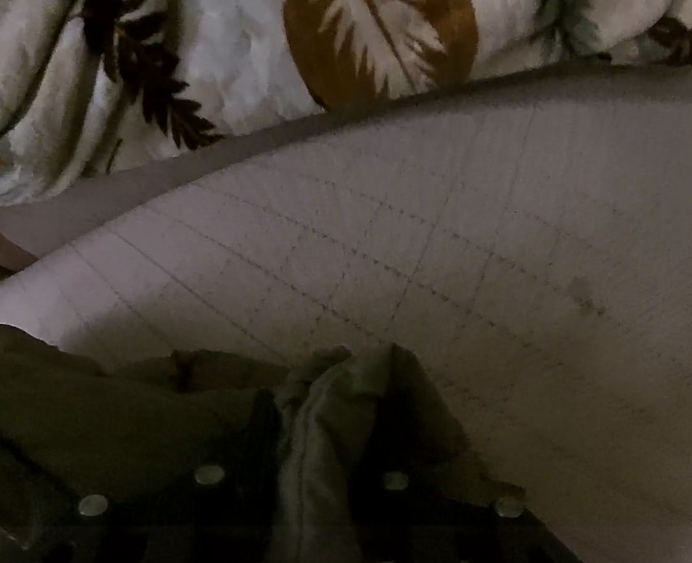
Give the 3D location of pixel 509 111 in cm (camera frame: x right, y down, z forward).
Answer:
(11.7, -11.8, 23.0)

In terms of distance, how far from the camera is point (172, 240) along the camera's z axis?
242mm

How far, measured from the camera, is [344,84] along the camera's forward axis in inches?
8.19

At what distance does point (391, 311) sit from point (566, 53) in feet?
0.652

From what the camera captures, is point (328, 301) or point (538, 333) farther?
point (328, 301)

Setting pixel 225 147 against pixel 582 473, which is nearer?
pixel 582 473

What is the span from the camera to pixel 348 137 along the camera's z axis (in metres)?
0.242

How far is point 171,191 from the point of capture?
265mm

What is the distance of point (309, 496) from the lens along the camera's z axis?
80 mm

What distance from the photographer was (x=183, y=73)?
7.57 inches

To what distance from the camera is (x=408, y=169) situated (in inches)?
8.80

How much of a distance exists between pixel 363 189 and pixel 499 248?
0.282 feet

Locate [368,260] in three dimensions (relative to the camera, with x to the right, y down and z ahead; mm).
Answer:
(12, -11, 203)

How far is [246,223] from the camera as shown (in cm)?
23.1

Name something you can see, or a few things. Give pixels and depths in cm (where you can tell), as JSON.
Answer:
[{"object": "jacket", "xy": [15, 425]}, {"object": "leaf-print blanket", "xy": [230, 12], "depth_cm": 17.0}]

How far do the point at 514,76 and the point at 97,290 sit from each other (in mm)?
358

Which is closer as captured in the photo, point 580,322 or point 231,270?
point 580,322

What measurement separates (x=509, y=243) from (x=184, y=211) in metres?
0.213
